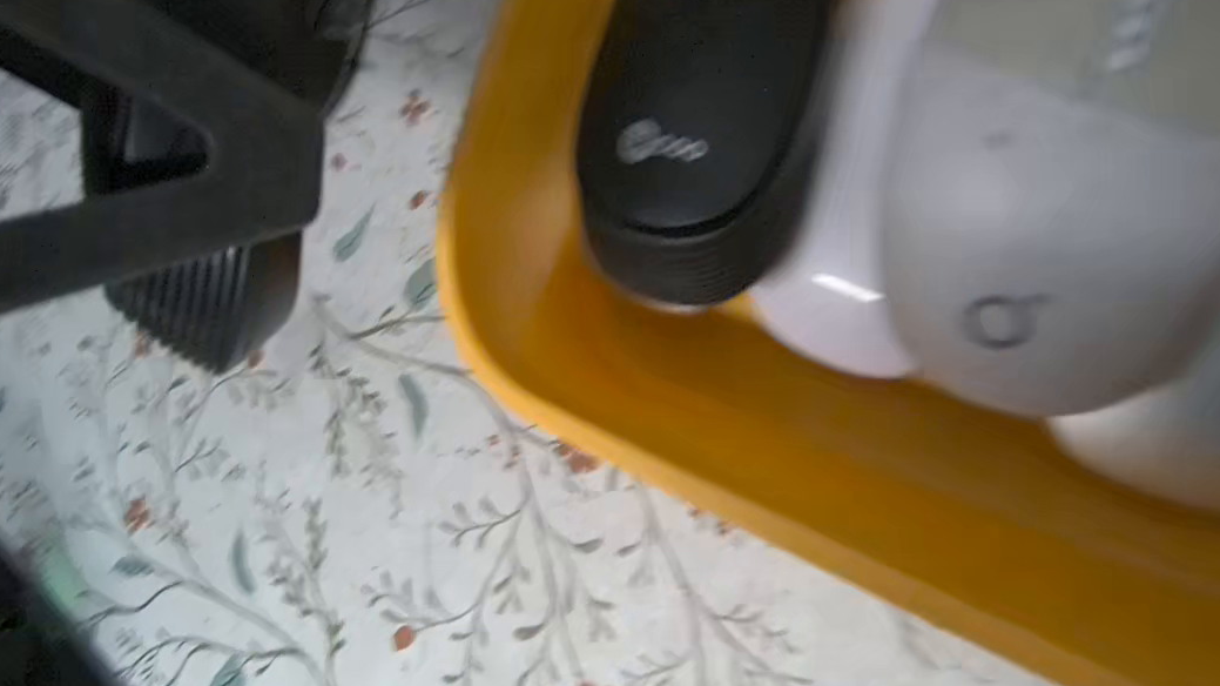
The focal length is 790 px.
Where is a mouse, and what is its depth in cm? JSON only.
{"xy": [698, 150], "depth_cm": 18.3}
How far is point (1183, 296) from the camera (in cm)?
13.7
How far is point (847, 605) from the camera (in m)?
0.21
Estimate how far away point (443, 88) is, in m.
0.31
